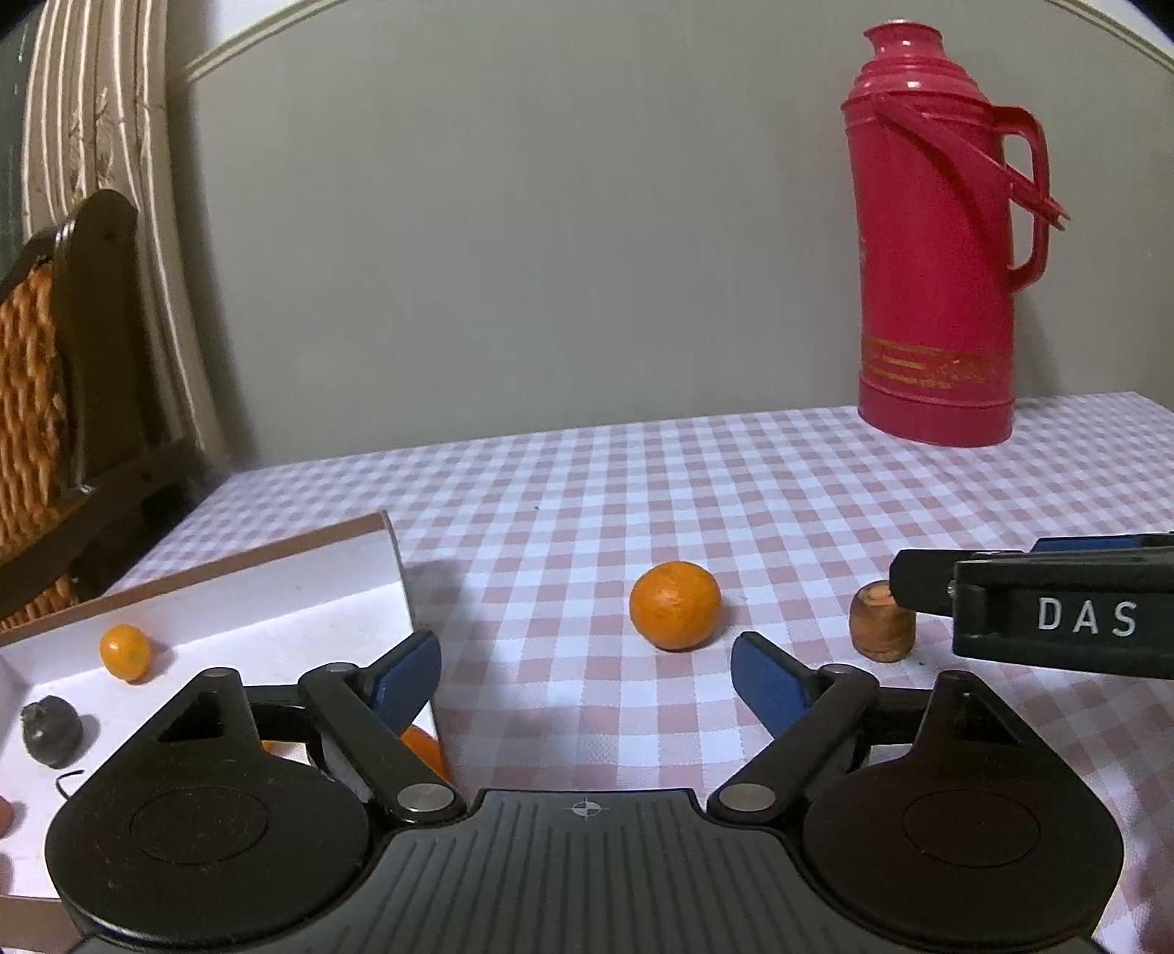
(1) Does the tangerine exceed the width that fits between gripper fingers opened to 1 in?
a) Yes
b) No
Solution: a)
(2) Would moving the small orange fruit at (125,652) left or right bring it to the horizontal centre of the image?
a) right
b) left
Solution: a)
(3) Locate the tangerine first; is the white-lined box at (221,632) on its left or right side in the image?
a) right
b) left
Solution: b)
